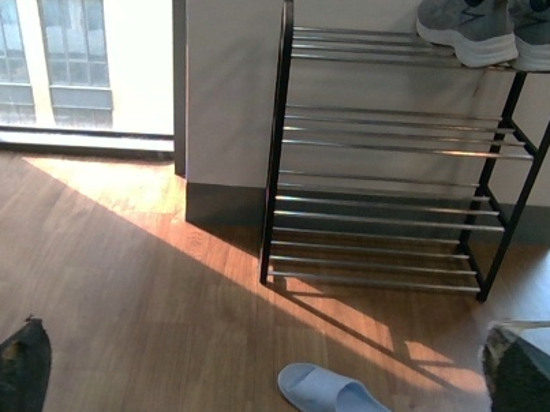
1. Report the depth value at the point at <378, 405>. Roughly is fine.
91 cm.
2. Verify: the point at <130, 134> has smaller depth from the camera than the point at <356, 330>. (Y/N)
N.
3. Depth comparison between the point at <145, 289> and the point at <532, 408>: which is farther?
The point at <145, 289>.
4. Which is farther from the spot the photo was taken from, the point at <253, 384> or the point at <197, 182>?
The point at <197, 182>.
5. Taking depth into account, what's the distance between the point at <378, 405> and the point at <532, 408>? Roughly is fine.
89 cm.
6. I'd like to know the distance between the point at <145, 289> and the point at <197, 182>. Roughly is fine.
29 cm.
